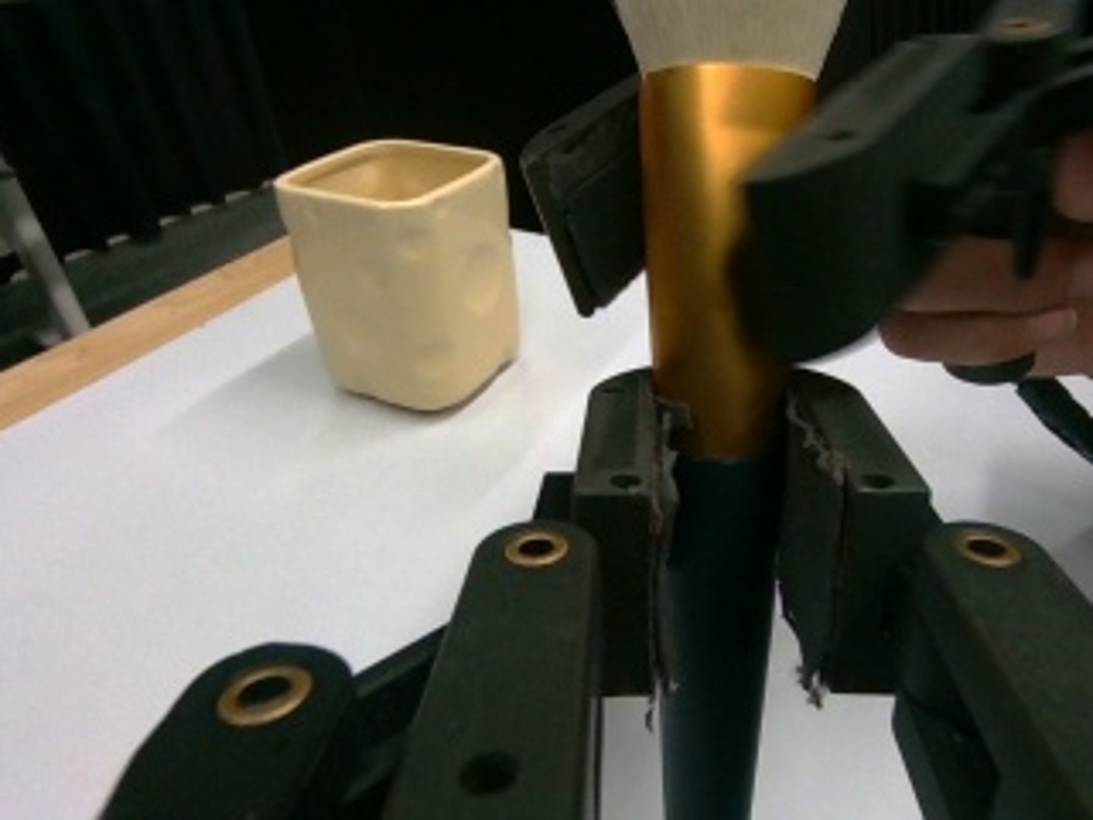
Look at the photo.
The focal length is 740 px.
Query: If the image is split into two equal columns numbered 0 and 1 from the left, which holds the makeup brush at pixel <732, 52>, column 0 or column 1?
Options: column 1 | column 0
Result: column 1
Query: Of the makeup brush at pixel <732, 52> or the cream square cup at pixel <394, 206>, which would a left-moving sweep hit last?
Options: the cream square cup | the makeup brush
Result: the cream square cup
